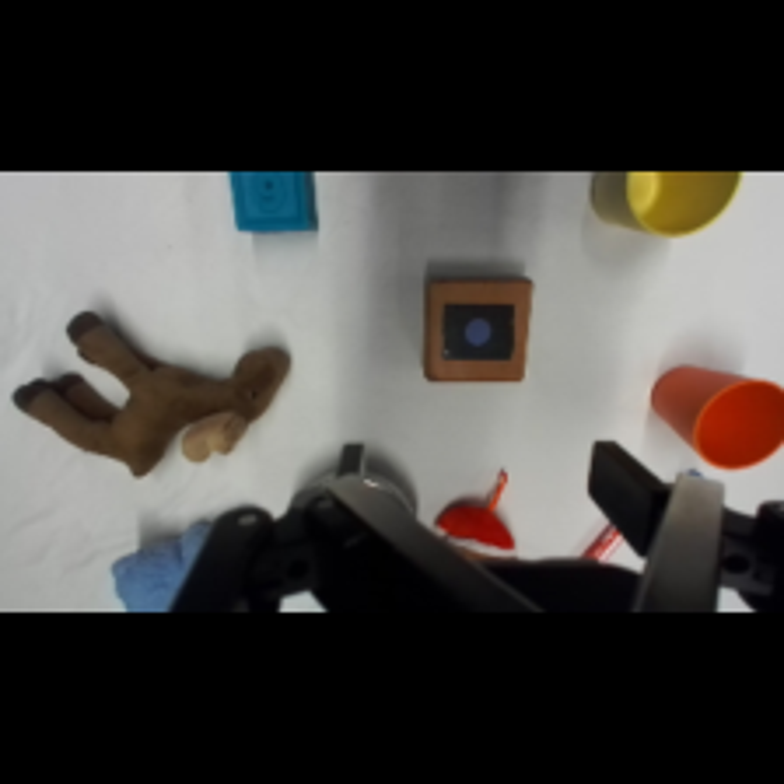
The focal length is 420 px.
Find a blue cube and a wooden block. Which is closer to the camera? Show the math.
Blue cube: pixel (274, 201), depth ~ 32.1 cm
Wooden block: pixel (477, 327), depth ~ 36.1 cm
Compare the depths: 32.1 < 36.1
Closer: blue cube
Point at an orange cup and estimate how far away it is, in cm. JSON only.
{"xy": [722, 418], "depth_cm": 39.8}
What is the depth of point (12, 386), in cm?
41.4
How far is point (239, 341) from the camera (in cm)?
40.1
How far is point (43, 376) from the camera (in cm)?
41.1
